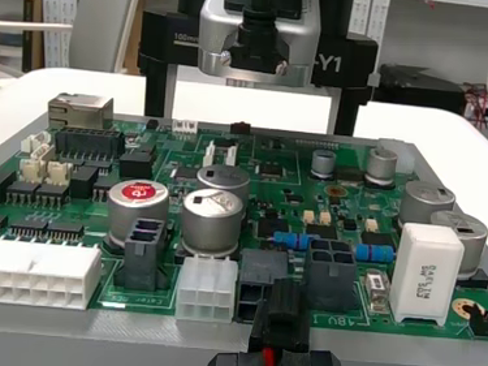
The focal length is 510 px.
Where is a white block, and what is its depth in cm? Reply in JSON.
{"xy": [427, 271], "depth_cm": 13.2}
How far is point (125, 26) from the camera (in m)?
0.99
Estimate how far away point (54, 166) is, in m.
0.19
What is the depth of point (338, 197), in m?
0.21
